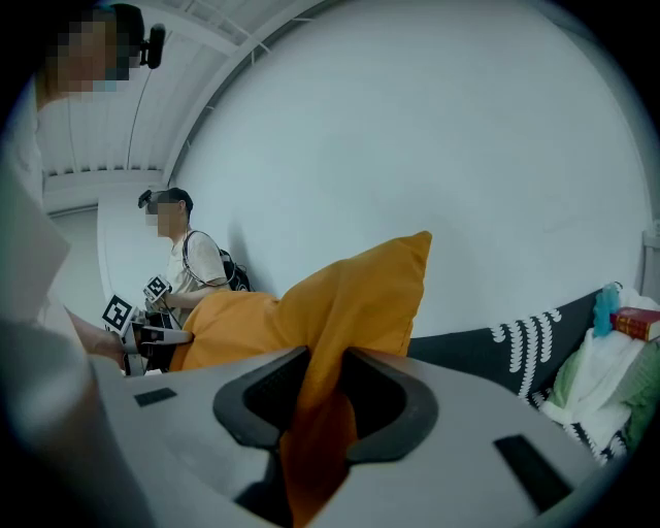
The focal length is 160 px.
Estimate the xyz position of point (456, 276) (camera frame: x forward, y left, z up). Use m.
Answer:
(0.388, -0.371, -0.032)

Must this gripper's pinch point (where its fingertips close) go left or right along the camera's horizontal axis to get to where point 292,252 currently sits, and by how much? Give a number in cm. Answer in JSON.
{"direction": "left", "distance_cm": 16.4}

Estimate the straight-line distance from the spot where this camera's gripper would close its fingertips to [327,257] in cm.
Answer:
49.0

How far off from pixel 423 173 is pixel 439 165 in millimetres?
57

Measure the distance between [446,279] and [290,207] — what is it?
64.4cm

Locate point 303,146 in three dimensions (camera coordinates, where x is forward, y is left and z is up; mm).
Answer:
(556, 116, 503)

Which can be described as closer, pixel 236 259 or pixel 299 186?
pixel 299 186

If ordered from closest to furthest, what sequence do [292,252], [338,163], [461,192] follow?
[461,192] < [338,163] < [292,252]

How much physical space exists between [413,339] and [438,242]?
0.32 metres

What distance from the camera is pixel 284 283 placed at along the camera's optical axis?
722 mm

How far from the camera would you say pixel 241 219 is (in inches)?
31.93

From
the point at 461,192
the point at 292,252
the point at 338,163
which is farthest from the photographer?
the point at 292,252

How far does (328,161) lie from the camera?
0.52 meters

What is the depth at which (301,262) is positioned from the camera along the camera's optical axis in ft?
2.14

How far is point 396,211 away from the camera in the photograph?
1.460 feet

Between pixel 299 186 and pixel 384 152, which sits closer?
pixel 384 152

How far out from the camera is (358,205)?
499mm

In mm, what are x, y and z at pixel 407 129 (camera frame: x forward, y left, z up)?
(368, -243, 434)

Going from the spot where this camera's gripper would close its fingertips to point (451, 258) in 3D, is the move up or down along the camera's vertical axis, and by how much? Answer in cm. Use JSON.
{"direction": "up", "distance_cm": 7.6}

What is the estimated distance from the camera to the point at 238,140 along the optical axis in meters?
0.75

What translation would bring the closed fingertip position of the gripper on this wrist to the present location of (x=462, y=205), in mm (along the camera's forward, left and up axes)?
(241, -381, 225)

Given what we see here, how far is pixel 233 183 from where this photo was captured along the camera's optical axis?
2.661 ft

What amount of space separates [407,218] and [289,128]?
67.7cm

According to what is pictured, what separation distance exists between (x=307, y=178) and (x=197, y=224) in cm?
123.2

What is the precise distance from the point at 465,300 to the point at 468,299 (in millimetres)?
10

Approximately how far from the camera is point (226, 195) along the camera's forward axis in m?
0.86

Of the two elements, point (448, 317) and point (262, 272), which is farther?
point (262, 272)
